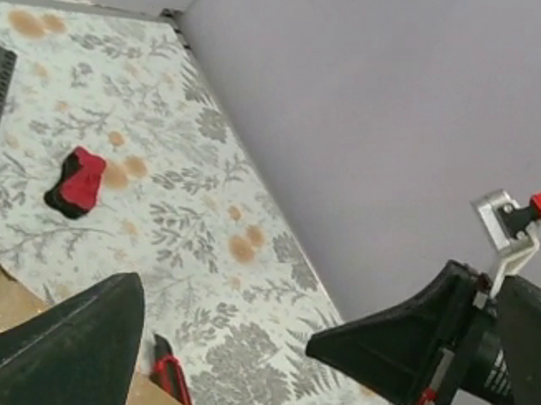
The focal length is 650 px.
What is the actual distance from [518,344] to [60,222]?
0.57m

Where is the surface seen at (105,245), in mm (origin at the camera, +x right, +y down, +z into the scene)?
(-163, 43, 661)

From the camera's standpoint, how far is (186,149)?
835 mm

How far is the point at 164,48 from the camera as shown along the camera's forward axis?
0.92 metres

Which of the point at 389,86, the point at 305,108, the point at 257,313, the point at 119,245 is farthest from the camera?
the point at 305,108

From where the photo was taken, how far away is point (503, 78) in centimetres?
74.8

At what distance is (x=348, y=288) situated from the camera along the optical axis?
0.91m

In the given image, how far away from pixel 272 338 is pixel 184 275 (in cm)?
13.0

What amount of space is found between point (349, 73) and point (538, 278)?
358mm

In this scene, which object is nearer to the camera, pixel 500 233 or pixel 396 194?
pixel 500 233

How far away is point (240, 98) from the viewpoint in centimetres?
97.2

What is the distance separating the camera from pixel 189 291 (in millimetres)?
705

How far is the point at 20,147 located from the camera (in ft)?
2.15

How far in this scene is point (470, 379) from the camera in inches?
16.22

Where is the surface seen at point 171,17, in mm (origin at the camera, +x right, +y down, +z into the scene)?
(-149, -282, 1009)

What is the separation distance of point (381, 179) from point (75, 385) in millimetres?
769

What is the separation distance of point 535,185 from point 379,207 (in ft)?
0.68

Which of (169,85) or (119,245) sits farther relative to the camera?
(169,85)

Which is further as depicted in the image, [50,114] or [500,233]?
[50,114]

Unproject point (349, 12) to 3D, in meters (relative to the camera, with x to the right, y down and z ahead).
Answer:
(0.106, -0.250, 0.853)

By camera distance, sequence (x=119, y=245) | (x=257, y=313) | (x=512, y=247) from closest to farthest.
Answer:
(x=512, y=247) → (x=119, y=245) → (x=257, y=313)

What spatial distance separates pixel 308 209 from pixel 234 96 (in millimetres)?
205

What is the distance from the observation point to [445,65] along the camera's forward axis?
2.579 feet
